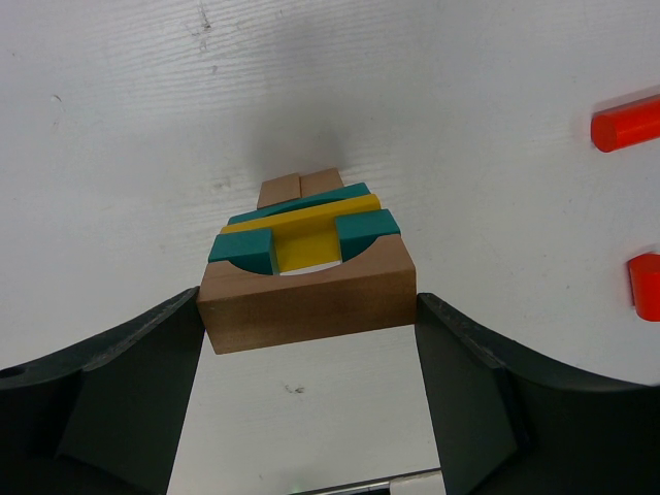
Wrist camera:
<question>How far in front of the end effector tip, along its axis, is the red cylinder located at (645, 267)?</question>
<answer>10.0 cm</answer>
<question>Sideways distance, fingertips to the red cylinder located at (645, 267)?</question>
<answer>right by 24.2 cm</answer>
<question>My fingers vs the tan wooden block located at (367, 293): how far apart, left to right?</question>
<answer>right by 2.0 cm</answer>
